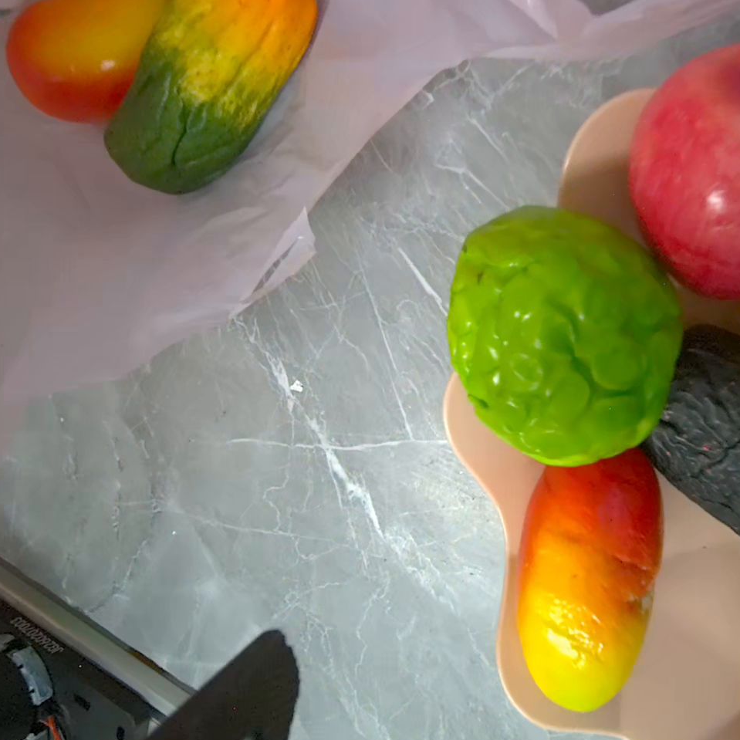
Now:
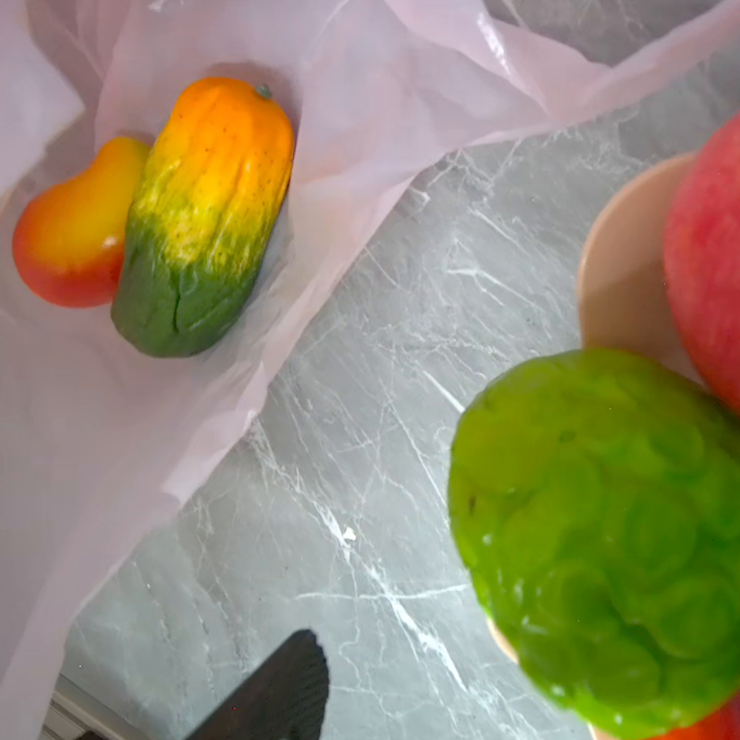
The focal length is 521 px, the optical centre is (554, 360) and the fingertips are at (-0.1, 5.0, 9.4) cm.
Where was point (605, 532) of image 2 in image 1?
[573, 294]
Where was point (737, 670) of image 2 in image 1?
[636, 416]
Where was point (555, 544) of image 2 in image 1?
[541, 295]
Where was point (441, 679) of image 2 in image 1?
[360, 524]
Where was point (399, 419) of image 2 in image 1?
[367, 287]
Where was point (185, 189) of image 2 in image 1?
[213, 33]
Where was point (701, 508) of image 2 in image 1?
[633, 299]
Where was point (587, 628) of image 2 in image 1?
[551, 353]
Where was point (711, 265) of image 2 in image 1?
[662, 140]
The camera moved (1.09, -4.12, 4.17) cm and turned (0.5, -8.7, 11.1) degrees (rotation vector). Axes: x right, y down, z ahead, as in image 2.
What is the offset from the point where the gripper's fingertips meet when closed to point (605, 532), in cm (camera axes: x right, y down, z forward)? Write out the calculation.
Same point in image 1: (573, 294)
Lens distortion: small
Without the rotation = (573, 294) rotated by (-0.5, 8.7, -11.1) degrees = (640, 287)
Parallax in y = 287 - 532 = -245 px
Pixels from centre = 287 - 360 = -73 px
Depth = (focal length * move down - pixels from centre * move ahead) / parallax = (521 * (-4.12) - (-73) * 4.17) / (-245) = (-2146.52 - (-304.41)) / (-245) = -1842.11 / (-245) = 7.5 cm
Right of the camera ~ 0.7 cm
Down from the camera ~ 2.3 cm
From the fingertips = (right, down, depth) - fingertips = (0.7, 2.3, 7.5) - (-0.1, 5.0, 9.4) = (0.8, -2.7, -1.9) cm
Between the fingers? no
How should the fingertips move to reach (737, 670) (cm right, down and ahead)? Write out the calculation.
Same point in image 1: (636, 416)
Lens distortion: small
Without the rotation = (636, 416) rotated by (-0.5, 8.7, -11.1) degrees = (730, 397)
Parallax in y = 397 - 670 = -273 px
Pixels from centre = 397 - 360 = 37 px
Depth = (focal length * move down - pixels from centre * move ahead) / parallax = (521 * (-4.12) - 37 * 4.17) / (-273) = (-2146.52 - 154.29) / (-273) = -2300.81 / (-273) = 8.4 cm
Right of the camera ~ 3.0 cm
Down from the camera ~ 4.7 cm
From the fingertips = (right, down, depth) - fingertips = (3.0, 4.7, 8.4) - (-0.1, 5.0, 9.4) = (3.1, -0.3, -1.0) cm
Between the fingers? maybe
